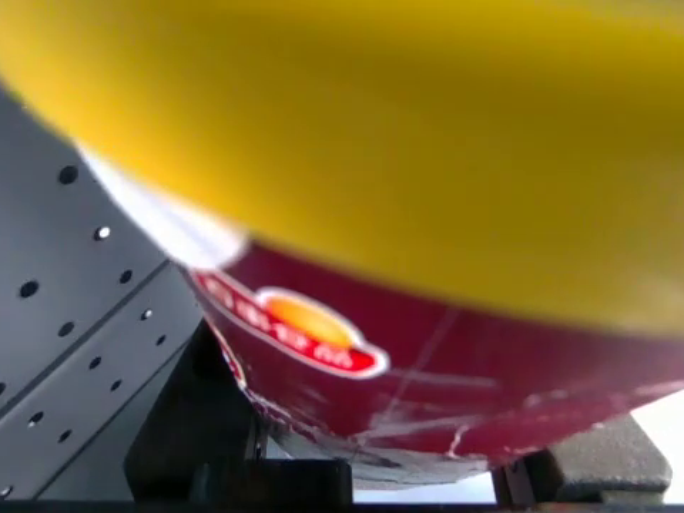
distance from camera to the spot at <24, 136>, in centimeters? 10.9
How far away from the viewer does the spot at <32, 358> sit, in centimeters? 14.6
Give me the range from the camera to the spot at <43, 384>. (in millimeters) 155
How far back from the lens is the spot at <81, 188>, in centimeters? 13.1
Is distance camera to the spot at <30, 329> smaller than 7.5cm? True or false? false
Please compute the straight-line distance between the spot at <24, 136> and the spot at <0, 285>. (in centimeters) 4.2
